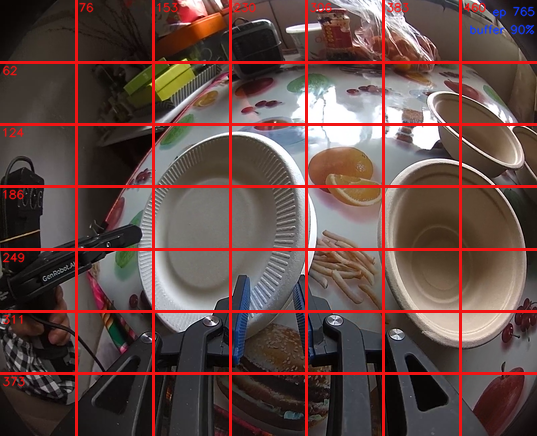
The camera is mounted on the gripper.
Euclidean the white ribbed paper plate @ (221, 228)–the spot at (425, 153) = 0.223 metres
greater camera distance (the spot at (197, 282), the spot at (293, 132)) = the spot at (293, 132)
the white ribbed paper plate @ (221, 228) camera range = 0.160 metres
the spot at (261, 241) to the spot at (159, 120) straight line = 0.529 metres
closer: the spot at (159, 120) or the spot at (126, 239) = the spot at (126, 239)
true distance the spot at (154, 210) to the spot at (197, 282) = 0.091 metres
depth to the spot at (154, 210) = 0.185 metres
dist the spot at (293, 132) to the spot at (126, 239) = 0.222 metres
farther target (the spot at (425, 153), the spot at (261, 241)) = the spot at (425, 153)
